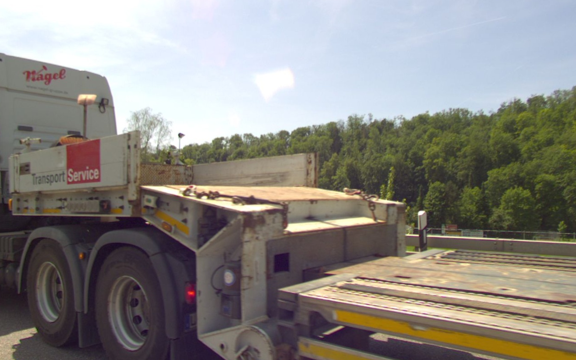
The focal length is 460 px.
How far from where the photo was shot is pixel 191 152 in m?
3.06

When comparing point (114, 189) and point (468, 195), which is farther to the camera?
point (114, 189)

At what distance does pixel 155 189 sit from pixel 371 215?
1683 millimetres

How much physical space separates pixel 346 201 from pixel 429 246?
0.47 m

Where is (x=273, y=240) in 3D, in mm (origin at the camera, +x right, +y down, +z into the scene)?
(-135, 554, 4245)

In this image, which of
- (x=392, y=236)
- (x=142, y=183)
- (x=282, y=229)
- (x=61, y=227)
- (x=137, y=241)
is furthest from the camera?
(x=137, y=241)

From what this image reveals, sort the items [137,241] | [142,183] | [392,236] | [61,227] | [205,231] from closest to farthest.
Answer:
1. [392,236]
2. [142,183]
3. [205,231]
4. [61,227]
5. [137,241]

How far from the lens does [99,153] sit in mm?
5133

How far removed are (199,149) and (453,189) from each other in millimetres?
2523

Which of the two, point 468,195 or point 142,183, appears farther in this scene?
point 468,195

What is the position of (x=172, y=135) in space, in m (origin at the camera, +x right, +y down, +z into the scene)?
(-0.81, -0.30, 3.17)

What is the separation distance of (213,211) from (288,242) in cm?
153

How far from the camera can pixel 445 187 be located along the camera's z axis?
14.4ft

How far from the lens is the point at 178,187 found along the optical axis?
3.14m

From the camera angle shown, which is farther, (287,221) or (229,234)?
(229,234)

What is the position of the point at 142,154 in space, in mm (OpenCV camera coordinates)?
(-1102, -188, 3377)

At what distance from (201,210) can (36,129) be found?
3.31 meters

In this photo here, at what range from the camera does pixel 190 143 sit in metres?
3.05

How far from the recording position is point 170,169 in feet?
10.5

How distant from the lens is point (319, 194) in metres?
2.52

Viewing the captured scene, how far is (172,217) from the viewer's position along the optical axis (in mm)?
3195

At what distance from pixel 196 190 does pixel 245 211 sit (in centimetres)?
51

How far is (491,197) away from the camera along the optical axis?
3.82 m
